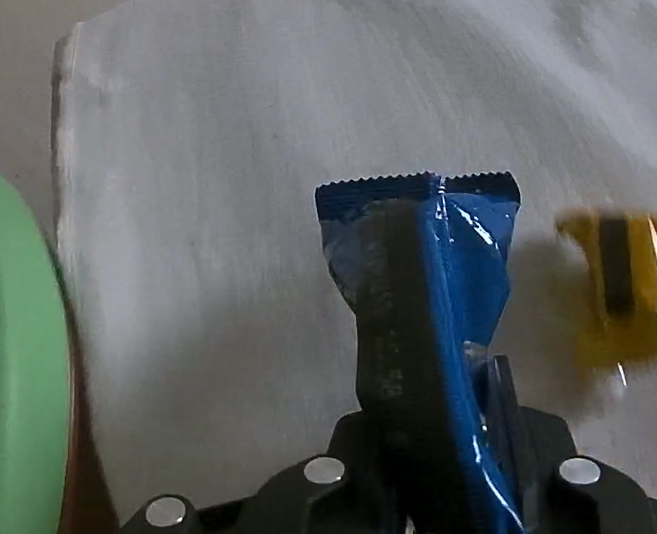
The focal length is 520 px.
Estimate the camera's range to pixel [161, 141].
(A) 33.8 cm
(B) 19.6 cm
B
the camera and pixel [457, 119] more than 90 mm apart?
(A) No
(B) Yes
B
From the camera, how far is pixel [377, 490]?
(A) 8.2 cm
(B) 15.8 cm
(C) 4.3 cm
A
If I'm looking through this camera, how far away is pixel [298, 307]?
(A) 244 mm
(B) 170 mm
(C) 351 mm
B
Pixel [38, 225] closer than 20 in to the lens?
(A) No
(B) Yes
B
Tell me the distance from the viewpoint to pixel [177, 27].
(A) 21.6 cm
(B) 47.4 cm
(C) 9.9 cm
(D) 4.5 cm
A
